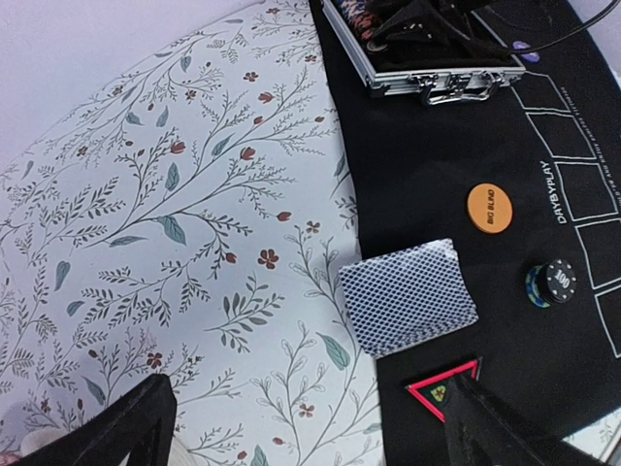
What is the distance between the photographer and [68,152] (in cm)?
31.2

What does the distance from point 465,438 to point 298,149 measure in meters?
0.272

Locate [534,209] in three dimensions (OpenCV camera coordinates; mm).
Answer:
(229, -19, 281)

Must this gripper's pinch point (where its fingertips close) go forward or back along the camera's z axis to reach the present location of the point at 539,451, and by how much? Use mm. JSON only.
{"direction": "back", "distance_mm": 47}

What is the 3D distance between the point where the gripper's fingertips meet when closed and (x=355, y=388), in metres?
0.156

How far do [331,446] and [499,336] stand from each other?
0.536 ft

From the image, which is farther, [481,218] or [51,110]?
[51,110]

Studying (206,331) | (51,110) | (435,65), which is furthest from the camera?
(51,110)

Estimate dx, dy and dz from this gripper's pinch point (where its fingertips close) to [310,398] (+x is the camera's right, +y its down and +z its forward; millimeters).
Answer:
(2, 76, 133)

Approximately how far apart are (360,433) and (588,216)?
0.328 m

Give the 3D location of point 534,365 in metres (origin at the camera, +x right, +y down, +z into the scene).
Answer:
(0.198, 0.120, 0.225)

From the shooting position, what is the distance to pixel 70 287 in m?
0.255

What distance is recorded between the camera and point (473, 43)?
26.1cm

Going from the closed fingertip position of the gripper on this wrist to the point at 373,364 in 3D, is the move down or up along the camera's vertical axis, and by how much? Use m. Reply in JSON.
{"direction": "down", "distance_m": 0.052}

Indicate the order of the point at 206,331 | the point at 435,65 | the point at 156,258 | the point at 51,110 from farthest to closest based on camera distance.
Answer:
1. the point at 51,110
2. the point at 435,65
3. the point at 156,258
4. the point at 206,331

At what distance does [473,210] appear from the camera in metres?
0.277

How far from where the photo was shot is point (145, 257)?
0.267 m

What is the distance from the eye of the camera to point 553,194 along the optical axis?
0.287 m

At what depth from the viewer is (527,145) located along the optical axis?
309mm

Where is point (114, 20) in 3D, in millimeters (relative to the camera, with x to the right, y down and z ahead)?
(-228, -245, 292)

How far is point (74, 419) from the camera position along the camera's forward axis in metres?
0.210

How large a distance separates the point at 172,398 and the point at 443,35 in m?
0.346

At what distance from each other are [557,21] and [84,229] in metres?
0.814

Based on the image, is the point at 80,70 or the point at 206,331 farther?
the point at 80,70

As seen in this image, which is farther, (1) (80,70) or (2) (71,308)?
(1) (80,70)

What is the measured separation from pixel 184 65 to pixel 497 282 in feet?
1.360

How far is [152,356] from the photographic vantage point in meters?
0.236
